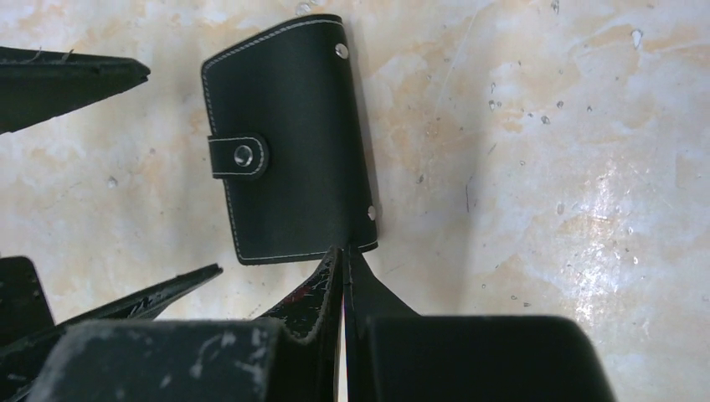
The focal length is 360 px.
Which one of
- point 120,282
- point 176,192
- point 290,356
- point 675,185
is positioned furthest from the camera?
point 120,282

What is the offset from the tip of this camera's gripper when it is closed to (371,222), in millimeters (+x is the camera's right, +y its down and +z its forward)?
(11, -12, 14)

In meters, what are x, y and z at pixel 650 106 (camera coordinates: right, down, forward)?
(0.106, -0.035, 0.129)

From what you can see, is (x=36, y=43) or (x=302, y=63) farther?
(x=36, y=43)

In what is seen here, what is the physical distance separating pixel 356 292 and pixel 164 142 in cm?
18.0

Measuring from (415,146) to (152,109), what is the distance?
0.163 m

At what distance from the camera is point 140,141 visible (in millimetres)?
225

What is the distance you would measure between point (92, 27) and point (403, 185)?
228 millimetres

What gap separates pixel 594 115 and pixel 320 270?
0.384 ft

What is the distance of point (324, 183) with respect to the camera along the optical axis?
158 millimetres

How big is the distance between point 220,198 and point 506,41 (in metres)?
0.163

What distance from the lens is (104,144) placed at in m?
0.237

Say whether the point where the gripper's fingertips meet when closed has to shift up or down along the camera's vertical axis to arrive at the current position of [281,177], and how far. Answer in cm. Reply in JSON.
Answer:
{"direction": "up", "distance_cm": 3.2}

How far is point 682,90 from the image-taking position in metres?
0.125

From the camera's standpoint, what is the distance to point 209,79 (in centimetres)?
17.7

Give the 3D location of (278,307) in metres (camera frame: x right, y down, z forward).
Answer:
(-0.018, 0.025, 0.085)

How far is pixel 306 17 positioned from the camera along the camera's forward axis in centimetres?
15.4

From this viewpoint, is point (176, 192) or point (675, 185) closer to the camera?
point (675, 185)

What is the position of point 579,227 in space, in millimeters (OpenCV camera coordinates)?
(88, 9, 141)

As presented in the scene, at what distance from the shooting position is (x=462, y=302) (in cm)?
16.1

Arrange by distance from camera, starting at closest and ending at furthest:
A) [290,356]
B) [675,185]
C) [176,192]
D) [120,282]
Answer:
[290,356]
[675,185]
[176,192]
[120,282]

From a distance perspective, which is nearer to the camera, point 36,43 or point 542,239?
point 542,239

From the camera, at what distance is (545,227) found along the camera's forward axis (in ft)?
0.477

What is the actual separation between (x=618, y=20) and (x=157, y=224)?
0.830 ft

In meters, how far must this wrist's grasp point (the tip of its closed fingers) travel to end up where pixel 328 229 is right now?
0.016

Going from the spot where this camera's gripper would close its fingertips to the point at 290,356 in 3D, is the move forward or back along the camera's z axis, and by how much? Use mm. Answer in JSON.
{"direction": "back", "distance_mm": 107}

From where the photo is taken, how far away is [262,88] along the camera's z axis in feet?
0.536
